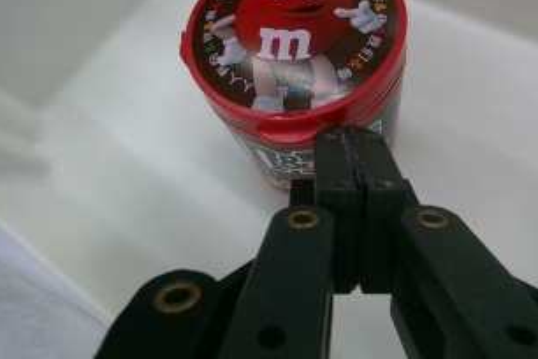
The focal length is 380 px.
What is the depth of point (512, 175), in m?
0.157
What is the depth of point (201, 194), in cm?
17.0
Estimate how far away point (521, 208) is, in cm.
15.1
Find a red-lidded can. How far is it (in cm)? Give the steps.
Pixel: (294, 37)
Edges: (212, 104), (405, 7)
Size in pixels = √((405 - 212)² + (104 - 7)²) = 216 px
True size ≈ 5.8 cm
Distance from the camera = focal length × true size / size in pixels = 380 × 5.8 / 216 = 10.2 cm
